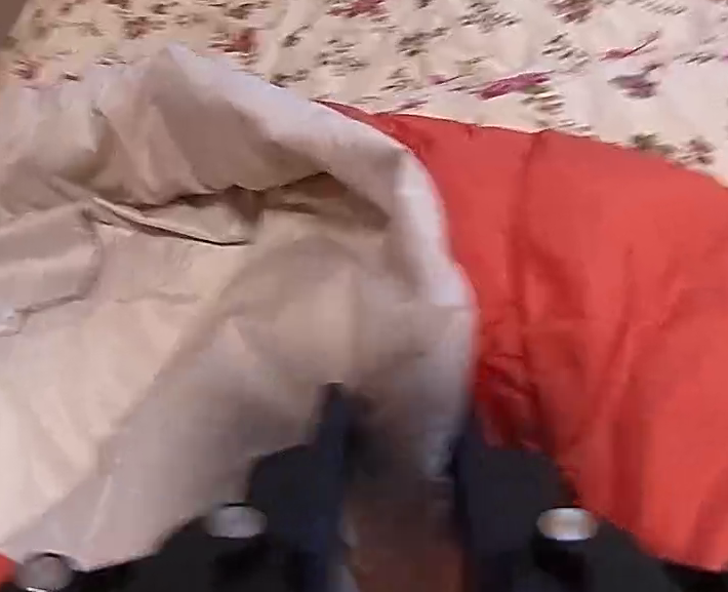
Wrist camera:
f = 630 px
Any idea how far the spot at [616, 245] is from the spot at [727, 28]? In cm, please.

Approximately 22.6 centimetres

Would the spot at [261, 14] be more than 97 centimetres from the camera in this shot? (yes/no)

No

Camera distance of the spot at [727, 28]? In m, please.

Approximately 0.274 metres

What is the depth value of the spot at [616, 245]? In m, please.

Approximately 0.145 metres

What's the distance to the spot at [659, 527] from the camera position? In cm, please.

Approximately 11.0 centimetres

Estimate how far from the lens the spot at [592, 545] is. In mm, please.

Approximately 72 millimetres

